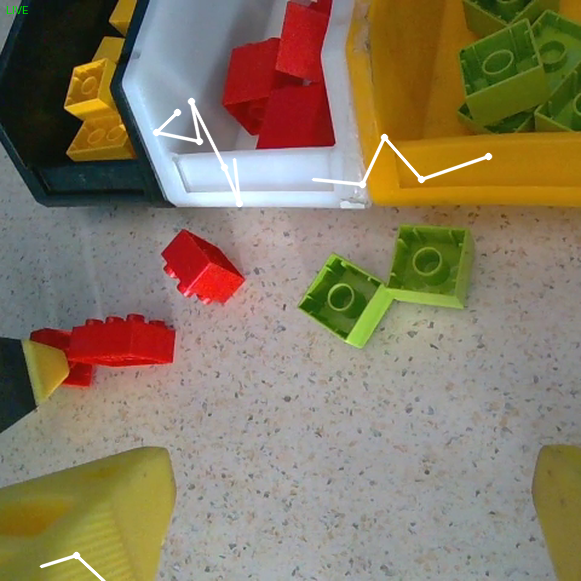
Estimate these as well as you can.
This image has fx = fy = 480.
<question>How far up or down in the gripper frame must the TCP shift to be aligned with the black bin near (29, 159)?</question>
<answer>Up 0.7 inches.</answer>
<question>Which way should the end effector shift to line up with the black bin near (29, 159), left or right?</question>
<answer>Left.</answer>
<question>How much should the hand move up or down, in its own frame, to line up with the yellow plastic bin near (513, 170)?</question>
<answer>Up 1.4 inches.</answer>
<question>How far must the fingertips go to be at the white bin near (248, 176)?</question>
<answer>About 7.0 inches.</answer>
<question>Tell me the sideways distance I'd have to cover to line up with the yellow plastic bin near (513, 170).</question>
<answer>Right 2.5 inches.</answer>
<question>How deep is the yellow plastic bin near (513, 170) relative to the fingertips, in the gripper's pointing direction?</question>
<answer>About 4.7 inches.</answer>
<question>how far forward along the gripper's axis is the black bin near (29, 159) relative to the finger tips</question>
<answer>About 9.4 inches.</answer>
